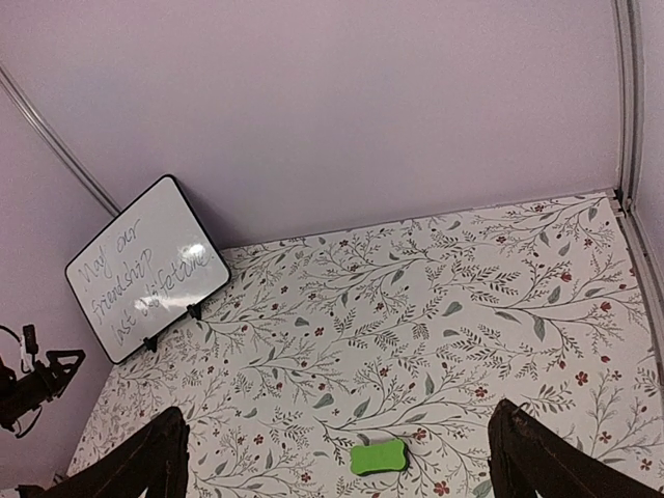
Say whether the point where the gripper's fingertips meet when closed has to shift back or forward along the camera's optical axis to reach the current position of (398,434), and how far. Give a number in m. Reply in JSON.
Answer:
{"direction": "forward", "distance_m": 0.301}

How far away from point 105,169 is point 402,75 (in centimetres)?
76.8

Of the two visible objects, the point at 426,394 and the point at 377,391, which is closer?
the point at 426,394

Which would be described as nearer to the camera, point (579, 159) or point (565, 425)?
point (565, 425)

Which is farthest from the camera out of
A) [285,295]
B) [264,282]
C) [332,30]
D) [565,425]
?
[264,282]

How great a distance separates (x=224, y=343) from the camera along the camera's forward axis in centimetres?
64.7

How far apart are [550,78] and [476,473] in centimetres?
51.6

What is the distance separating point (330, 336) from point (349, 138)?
324 mm

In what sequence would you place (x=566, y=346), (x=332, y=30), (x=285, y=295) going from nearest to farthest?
(x=566, y=346), (x=332, y=30), (x=285, y=295)

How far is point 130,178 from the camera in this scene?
787 mm

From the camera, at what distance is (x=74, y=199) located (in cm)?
78.8

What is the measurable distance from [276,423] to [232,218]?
1.593 feet

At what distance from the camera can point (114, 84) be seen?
0.573m

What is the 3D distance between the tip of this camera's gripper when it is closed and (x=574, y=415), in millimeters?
369

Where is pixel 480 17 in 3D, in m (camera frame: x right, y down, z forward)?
(0.190, -0.298, 0.364)

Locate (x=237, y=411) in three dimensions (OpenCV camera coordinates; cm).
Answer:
(-15.9, 27.0, 52.6)

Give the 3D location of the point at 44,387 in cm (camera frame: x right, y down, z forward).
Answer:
(-51.1, 24.7, 44.3)

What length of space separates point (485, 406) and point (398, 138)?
16.18 inches

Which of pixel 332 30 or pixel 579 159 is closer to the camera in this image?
pixel 332 30

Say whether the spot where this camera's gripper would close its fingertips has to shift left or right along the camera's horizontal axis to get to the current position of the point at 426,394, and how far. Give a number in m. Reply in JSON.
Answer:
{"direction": "right", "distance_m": 0.117}

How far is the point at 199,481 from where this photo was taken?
0.452 meters

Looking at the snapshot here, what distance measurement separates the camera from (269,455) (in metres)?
0.445

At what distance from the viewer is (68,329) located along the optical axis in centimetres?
73.0

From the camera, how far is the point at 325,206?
70.2cm

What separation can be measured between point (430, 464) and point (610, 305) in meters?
0.306

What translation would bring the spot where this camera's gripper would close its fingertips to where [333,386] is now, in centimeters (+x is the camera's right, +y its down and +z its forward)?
(-0.2, 14.9, 39.1)

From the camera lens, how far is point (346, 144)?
579 millimetres
